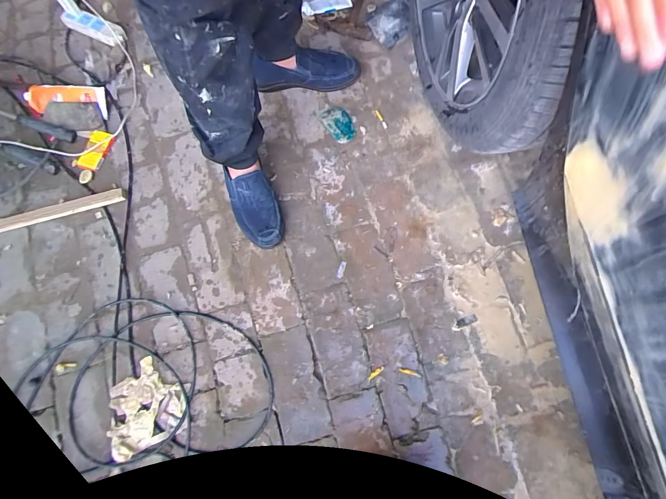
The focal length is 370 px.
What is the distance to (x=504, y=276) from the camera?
0.815 meters

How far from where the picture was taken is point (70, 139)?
880 mm

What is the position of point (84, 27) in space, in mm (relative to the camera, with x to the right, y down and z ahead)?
(-646, -578, 953)

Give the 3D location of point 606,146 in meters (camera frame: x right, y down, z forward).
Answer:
(0.265, -0.100, 0.356)

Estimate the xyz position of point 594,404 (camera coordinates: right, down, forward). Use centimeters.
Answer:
(39.1, 23.2, 55.0)

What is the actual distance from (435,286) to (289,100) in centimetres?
58.6

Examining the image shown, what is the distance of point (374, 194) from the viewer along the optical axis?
87.9cm

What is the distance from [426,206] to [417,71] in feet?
1.200

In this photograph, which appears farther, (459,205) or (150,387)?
(459,205)

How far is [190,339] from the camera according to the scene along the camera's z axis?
31.12 inches

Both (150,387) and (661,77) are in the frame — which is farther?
(150,387)

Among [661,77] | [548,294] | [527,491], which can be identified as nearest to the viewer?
[661,77]

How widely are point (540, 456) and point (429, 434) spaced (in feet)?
0.713

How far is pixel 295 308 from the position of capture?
2.659 feet

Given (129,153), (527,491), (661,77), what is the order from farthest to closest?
(129,153), (527,491), (661,77)

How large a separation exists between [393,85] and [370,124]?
127 millimetres

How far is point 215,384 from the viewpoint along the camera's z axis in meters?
0.771

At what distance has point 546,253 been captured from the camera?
60.7cm

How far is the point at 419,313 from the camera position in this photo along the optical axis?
81.1 centimetres

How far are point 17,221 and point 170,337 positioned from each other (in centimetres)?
41.8

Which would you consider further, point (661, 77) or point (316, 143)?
point (316, 143)

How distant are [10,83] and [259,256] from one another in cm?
78.0

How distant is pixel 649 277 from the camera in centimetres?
34.8
